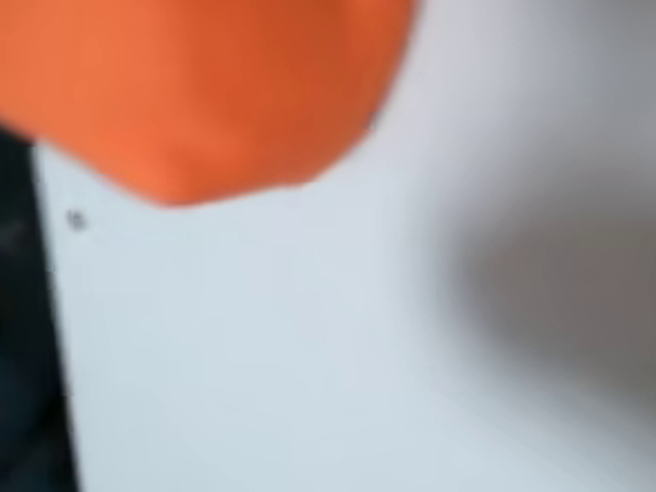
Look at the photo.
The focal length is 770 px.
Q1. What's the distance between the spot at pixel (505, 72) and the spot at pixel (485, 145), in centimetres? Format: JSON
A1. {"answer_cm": 1.4}

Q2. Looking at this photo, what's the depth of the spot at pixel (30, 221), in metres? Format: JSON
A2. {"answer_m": 0.330}

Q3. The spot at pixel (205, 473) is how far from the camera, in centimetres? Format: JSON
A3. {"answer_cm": 24.2}

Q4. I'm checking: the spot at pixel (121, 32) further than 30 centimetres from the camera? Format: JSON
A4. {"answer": false}

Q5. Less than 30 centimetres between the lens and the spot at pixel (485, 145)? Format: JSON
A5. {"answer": true}

